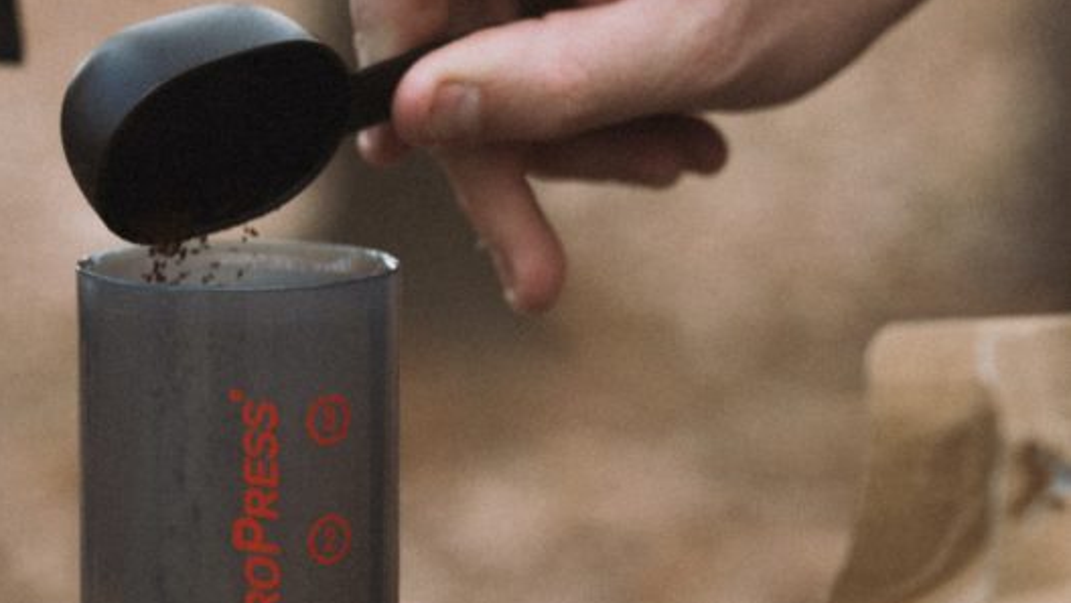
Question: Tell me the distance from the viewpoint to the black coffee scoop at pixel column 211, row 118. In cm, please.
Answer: About 81.7cm.

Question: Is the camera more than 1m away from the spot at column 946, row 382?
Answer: No.

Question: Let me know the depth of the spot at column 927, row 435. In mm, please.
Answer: About 729mm.

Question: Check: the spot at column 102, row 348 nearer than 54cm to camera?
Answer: No.

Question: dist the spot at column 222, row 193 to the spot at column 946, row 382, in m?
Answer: About 0.176m.

